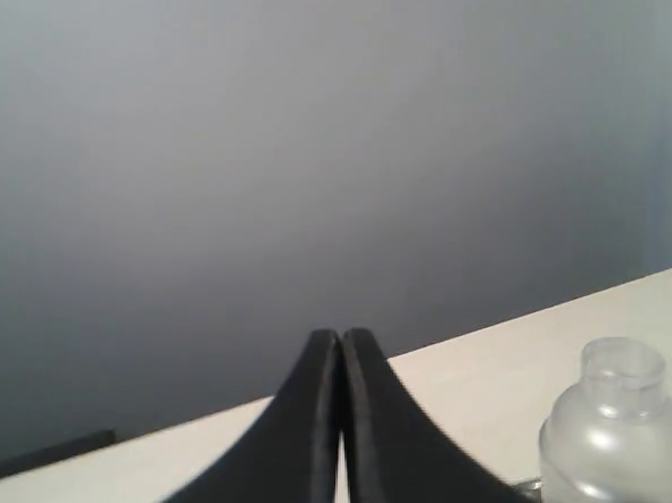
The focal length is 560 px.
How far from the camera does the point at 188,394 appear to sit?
1.027 metres

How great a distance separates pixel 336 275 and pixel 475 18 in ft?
1.706

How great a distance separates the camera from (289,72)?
888 mm

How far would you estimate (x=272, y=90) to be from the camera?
889mm

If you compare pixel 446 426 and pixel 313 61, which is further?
pixel 313 61

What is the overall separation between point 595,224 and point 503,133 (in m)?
0.336

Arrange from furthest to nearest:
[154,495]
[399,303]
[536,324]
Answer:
[399,303]
[536,324]
[154,495]

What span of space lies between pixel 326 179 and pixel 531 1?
492 mm

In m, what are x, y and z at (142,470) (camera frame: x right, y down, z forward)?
(-0.204, 0.231, 0.607)

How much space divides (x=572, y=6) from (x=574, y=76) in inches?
5.10

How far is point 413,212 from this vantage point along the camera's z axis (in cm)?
105.4

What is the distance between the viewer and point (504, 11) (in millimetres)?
984

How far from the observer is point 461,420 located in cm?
61.7

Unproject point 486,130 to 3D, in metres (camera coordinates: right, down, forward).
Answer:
(0.283, -0.229, 1.048)

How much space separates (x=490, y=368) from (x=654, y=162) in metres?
0.816

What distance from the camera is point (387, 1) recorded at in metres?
0.903

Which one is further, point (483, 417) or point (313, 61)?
point (313, 61)

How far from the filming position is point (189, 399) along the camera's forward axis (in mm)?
1030

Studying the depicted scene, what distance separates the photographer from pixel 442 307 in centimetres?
115.2

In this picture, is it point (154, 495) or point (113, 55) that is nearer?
point (154, 495)

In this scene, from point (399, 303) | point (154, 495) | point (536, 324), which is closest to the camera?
point (154, 495)

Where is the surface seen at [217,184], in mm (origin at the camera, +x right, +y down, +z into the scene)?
(-194, -110, 913)

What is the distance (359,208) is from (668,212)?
0.781 m
